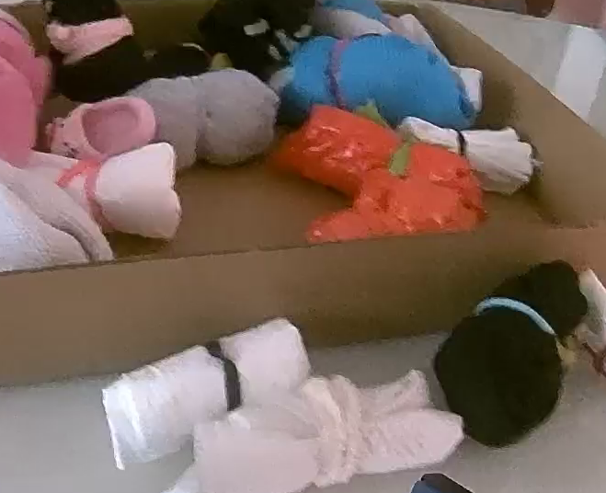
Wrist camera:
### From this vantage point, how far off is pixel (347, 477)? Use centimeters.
I'd estimate 17.1 cm.

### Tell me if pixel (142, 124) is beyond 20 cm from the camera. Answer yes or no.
yes

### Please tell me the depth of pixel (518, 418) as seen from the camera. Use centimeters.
That's 19.2 cm.

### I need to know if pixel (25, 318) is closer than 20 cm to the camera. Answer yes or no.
yes

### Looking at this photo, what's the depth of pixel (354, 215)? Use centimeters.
It's 23.4 cm away.

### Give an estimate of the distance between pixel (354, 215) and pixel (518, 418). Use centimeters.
Straight line: 8.7 cm.

